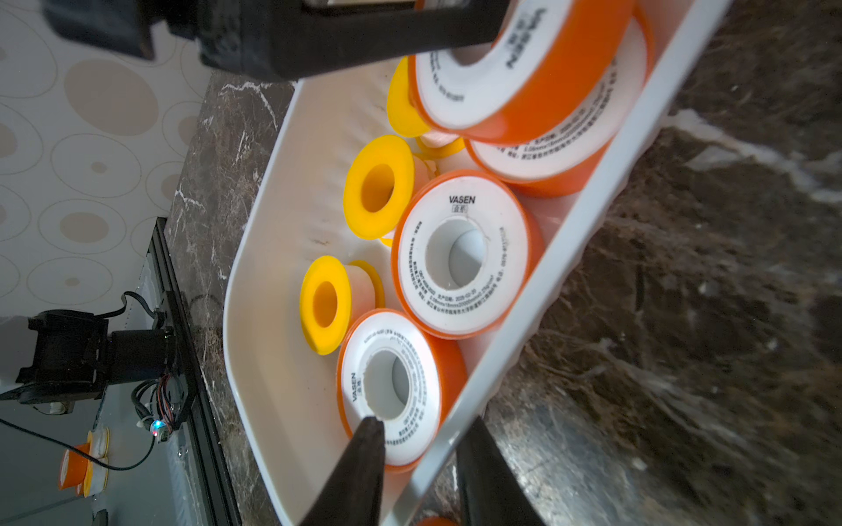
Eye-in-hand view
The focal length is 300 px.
If the frame were rotated by one half-turn, where would the orange-white spool located at [501, 99] sit relative to the yellow spool located at [340, 289], left or right?
left
If the camera had to dodge the white storage box located at [282, 378], which way should it dodge, left or right?
right
Ranking the objects by how close they appear to the image's bottom edge, closest first, does the orange-white spool located at [501, 99] rank above the sealing tape spool located at [469, 243]?
no
As the camera sees it, on which side, right or left, is the orange-white spool located at [501, 99] free to be touched without a sideways swipe also catching the yellow spool located at [340, 289]?
right
Cropping slivers off the image's lower edge, which object is lost sooner, the sealing tape spool located at [469, 243] or the orange-white spool located at [501, 99]?
the sealing tape spool
Turning the camera which way, right or left, would succeed in moving the white storage box located at [282, 378] toward the centre of the frame?
left
